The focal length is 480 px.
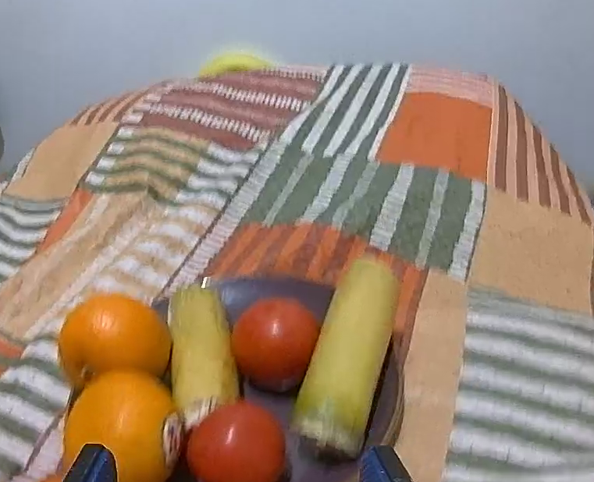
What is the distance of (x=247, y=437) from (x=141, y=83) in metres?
1.344

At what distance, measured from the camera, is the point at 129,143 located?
1.683 ft

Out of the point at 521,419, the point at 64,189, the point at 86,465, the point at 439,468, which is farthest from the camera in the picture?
the point at 64,189

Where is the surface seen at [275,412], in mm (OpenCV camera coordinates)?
(-11, 92, 248)

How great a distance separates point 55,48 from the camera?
1.277 meters

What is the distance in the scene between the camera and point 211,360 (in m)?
0.249

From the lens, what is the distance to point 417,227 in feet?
1.314

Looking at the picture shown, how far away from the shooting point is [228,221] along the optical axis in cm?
41.6

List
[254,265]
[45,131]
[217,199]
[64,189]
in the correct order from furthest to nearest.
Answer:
[45,131] → [64,189] → [217,199] → [254,265]

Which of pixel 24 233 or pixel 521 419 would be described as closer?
pixel 521 419

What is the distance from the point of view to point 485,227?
40.3 cm

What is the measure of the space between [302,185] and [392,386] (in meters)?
0.253

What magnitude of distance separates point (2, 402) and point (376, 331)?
0.239 metres

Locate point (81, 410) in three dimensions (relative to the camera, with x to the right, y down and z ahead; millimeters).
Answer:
(-100, 77, 198)

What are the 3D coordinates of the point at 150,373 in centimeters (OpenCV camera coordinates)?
(-7.8, 6.9, 24.0)

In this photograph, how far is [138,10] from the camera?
1.211 m

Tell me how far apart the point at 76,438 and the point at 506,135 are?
20.89 inches

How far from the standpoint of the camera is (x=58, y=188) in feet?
1.631

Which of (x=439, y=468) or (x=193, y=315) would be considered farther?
(x=193, y=315)

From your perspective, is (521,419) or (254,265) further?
(254,265)

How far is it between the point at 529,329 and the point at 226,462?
0.709ft

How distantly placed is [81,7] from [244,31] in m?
0.489

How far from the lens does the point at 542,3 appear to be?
1.058m
